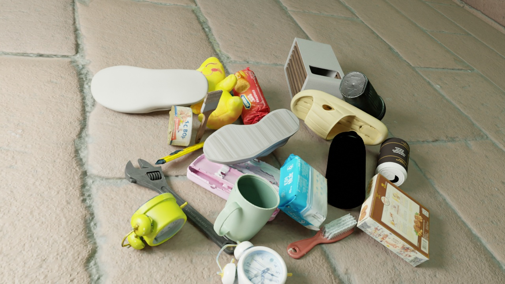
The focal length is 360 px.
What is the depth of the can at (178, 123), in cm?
78.3
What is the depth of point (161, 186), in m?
0.667
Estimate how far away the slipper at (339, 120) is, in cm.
92.7
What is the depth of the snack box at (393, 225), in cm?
76.0
